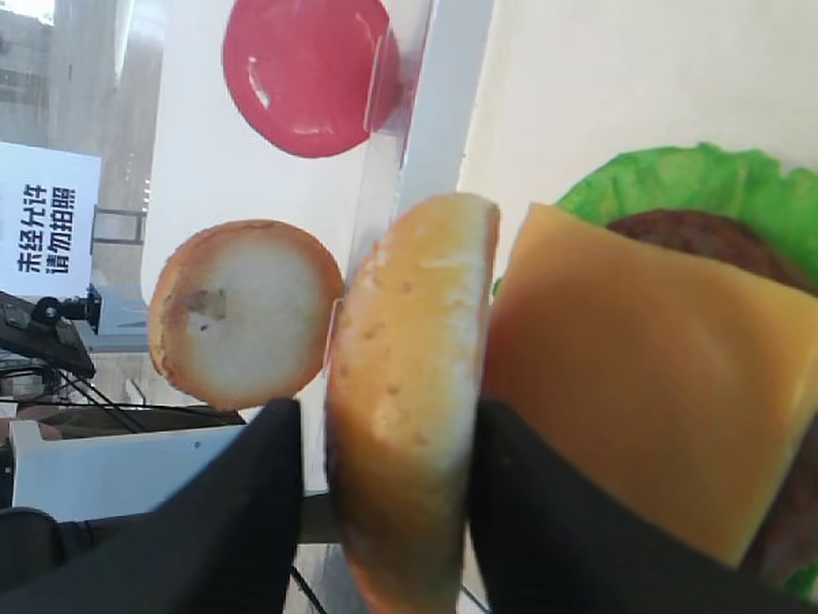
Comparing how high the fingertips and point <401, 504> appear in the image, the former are higher.
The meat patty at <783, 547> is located 8.2 centimeters from the end effector's fingertips.
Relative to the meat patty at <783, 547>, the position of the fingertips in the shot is higher.
